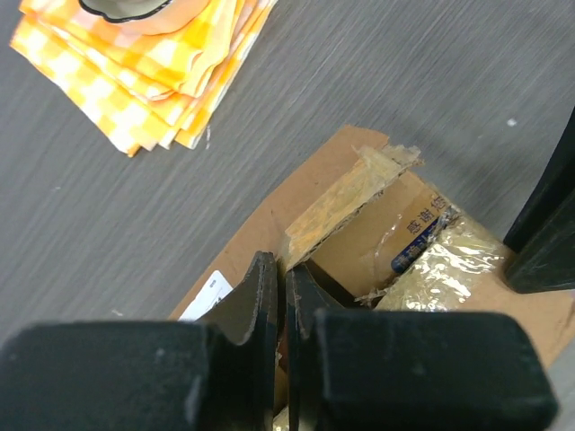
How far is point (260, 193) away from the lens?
0.979 feet

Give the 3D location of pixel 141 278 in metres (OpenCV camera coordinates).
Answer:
(-0.136, 0.057, 0.326)

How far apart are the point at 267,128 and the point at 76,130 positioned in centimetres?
20.7

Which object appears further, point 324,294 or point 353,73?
point 353,73

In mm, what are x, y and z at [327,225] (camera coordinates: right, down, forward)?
(14, 3, 127)

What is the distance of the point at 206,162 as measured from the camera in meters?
0.31

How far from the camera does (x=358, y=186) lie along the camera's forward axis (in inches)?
5.00

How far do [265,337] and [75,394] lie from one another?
4.5 centimetres

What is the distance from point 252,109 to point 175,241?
0.14m

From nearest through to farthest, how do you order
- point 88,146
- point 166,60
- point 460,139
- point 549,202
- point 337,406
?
1. point 337,406
2. point 549,202
3. point 460,139
4. point 166,60
5. point 88,146

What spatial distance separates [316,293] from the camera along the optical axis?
0.10 metres

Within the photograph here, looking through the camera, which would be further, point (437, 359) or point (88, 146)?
point (88, 146)

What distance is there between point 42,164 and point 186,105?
0.18 meters

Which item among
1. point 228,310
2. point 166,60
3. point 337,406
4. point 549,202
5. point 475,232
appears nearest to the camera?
point 337,406

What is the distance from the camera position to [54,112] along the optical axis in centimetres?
36.7

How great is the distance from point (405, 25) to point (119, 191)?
0.955 ft

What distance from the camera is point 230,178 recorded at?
1.005 feet

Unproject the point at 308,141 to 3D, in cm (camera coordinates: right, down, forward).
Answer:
(1.7, -6.2, 28.9)

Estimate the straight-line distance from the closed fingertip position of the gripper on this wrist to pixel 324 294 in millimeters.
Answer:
54

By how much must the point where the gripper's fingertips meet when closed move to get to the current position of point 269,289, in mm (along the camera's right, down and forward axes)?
(-2, 2, -48)

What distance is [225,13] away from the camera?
29.4 centimetres

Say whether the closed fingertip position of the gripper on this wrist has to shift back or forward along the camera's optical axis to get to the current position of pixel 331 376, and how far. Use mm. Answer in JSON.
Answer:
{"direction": "back", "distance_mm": 116}

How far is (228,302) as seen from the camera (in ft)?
0.30

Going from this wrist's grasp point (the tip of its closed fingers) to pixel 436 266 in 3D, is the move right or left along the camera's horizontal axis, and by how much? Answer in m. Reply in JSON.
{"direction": "right", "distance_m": 0.075}

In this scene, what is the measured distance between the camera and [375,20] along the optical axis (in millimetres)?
279

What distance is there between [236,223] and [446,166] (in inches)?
6.77

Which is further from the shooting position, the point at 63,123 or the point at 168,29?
the point at 63,123
